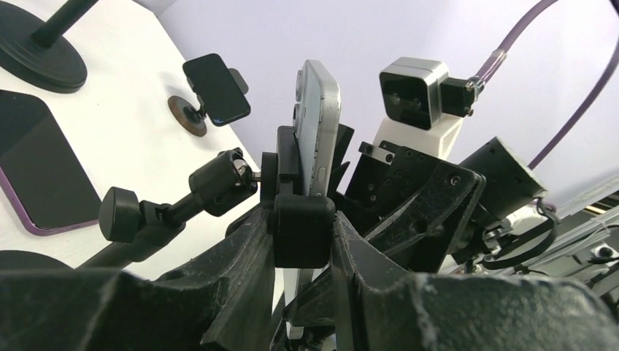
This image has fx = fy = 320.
Considering the silver phone at (319, 100) and the phone stand at (41, 58), the one nearest the gripper tips turns out to be the silver phone.
The lateral correction needed for the purple-edged phone at (46, 184) is to the left.
Relative to the camera, the purple-edged phone at (46, 184) sits at a depth of 28.0 centimeters.
